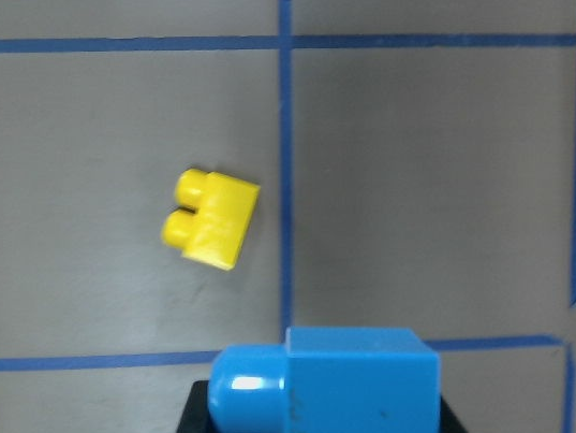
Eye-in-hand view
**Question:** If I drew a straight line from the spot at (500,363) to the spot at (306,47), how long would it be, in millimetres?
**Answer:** 300

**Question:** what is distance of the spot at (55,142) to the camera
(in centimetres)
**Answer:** 37.2

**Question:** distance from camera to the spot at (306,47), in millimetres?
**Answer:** 383

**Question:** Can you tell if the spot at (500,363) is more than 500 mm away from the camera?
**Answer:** No

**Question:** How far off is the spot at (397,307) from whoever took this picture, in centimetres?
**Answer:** 40.2

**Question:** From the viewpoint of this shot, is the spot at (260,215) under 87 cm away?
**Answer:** Yes

